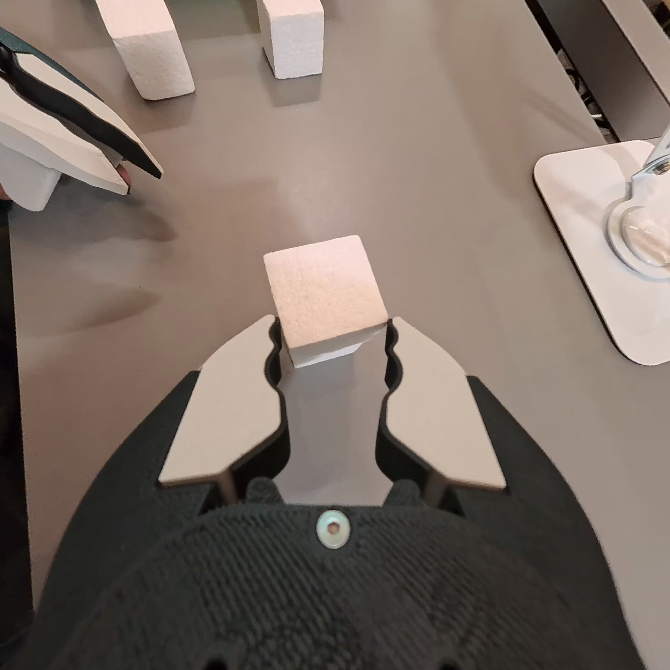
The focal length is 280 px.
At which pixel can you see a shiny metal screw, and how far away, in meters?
(332, 529), 0.053 meters

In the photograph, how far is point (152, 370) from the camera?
0.208 metres

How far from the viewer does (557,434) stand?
0.228 m

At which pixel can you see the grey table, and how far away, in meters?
(435, 180), 0.275 meters

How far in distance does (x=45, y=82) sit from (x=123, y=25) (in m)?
0.098

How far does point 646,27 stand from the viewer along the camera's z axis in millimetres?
365

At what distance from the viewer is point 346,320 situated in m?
0.130

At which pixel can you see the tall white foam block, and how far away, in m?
[318, 292], 0.131 m

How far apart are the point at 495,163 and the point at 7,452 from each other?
0.532 metres

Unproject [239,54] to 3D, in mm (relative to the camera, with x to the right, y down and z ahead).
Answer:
(-97, -287, 287)

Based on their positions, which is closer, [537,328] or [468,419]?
[468,419]

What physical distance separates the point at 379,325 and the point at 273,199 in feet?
0.604

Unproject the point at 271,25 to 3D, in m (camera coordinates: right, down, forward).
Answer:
(-0.055, -0.267, 0.242)

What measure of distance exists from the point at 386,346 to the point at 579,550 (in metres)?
0.083

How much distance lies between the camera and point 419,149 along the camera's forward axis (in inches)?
11.13

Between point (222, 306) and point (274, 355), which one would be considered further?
point (222, 306)

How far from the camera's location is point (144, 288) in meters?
0.222

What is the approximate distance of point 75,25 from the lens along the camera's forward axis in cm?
27.4

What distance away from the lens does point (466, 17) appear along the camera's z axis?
0.335 metres

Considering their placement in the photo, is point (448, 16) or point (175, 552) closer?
point (175, 552)
